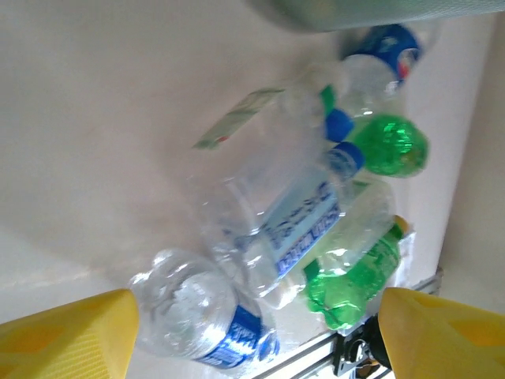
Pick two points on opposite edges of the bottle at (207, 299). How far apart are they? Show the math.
Real size: about 5.6 cm
Edges: (193, 359), (216, 268)
Size in pixels = sqrt((216 - 193)^2 + (359 - 268)^2) = 94 px
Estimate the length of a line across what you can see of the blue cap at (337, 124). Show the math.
Real size: about 2.7 cm
Edges: (327, 138), (346, 114)
Size in pixels = sqrt((346 - 327)^2 + (138 - 114)^2) = 31 px
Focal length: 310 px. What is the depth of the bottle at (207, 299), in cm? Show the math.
Depth = focal length * real size / size in pixels = 310 * 5.6 / 94 = 18.5 cm
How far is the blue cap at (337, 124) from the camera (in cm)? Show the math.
Depth = focal length * real size / size in pixels = 310 * 2.7 / 31 = 27.0 cm
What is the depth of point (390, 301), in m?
0.09
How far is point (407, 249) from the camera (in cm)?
51.0
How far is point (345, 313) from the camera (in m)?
0.31
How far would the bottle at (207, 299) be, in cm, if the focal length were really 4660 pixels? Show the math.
Depth = focal length * real size / size in pixels = 4660 * 5.6 / 94 = 277.6 cm
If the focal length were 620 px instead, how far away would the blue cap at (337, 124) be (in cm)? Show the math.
Depth = focal length * real size / size in pixels = 620 * 2.7 / 31 = 54.0 cm
